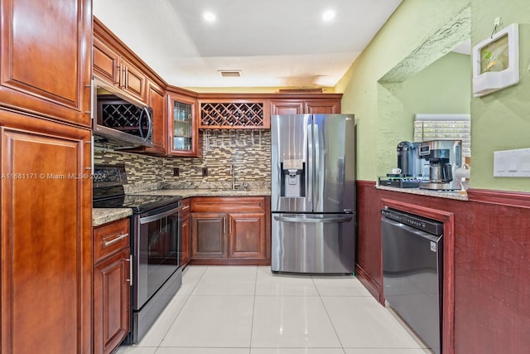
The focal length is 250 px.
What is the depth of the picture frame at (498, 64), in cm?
111.2
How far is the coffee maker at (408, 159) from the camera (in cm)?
210.9
